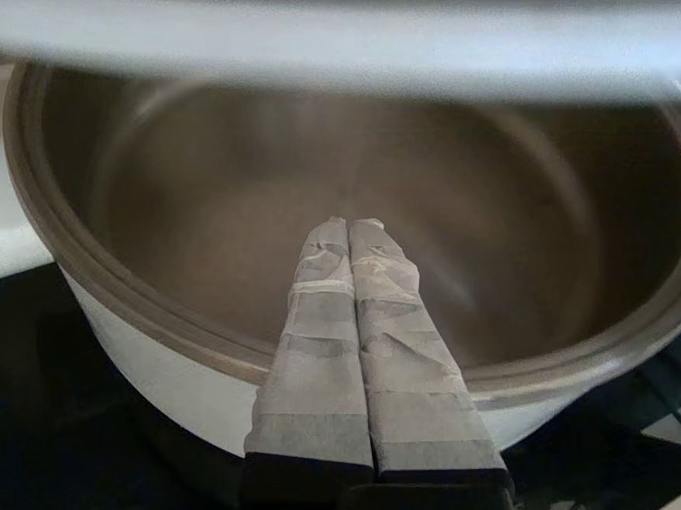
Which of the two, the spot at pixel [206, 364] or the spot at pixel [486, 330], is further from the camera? The spot at pixel [486, 330] is deeper.
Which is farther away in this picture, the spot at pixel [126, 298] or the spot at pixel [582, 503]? My answer is the spot at pixel [582, 503].
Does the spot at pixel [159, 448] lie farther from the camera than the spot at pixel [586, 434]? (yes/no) no
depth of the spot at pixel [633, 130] Depth: 29 cm.
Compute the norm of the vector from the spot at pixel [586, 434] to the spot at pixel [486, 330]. That's roughly 7 cm.
